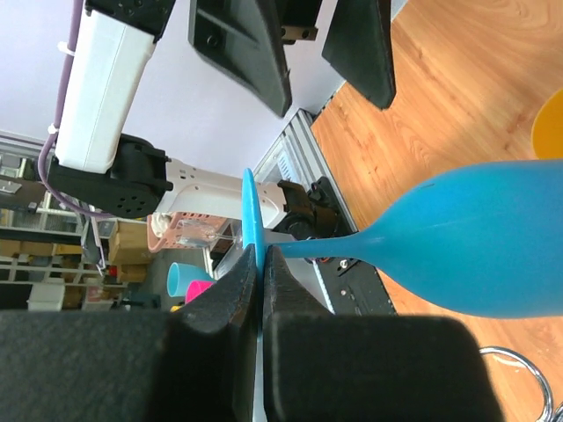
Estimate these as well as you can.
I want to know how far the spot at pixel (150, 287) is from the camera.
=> ~422 centimetres
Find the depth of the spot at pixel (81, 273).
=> ~439 centimetres
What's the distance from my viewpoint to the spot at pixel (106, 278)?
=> ~456 centimetres
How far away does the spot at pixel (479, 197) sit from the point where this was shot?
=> ~14 centimetres
